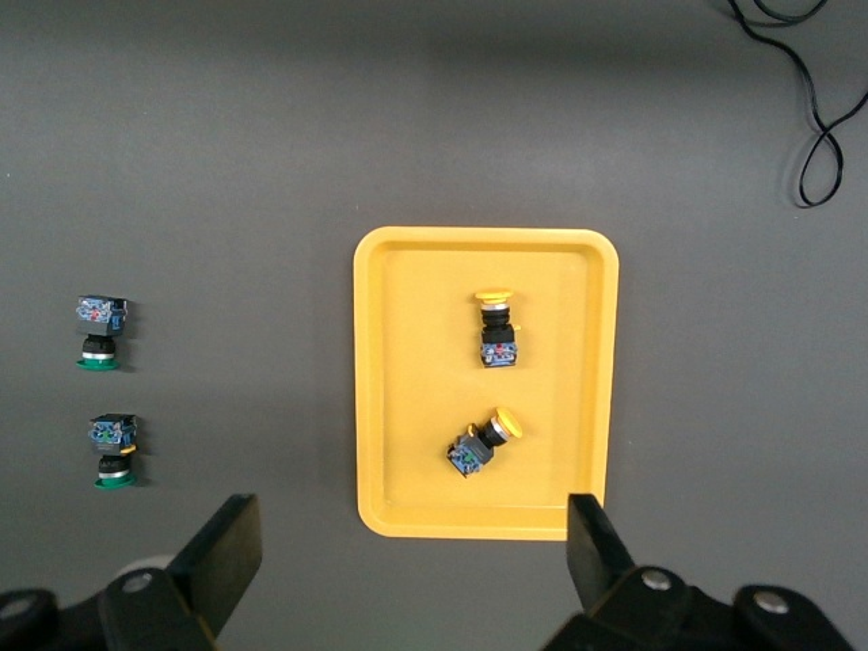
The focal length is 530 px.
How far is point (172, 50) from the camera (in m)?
0.53
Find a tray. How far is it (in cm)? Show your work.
Position in the image: (423, 383)
Opposite edges: (482, 537), (486, 228)
Span in the image = sqrt((486 - 482)^2 + (537 - 228)^2) = 309 px
Physical span ≈ 32.9 cm
Distance from the camera = focal length * physical span / span in the image = 530 * 32.9 / 309 = 56.4 cm
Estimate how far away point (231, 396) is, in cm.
58.3
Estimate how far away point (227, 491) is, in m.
0.60
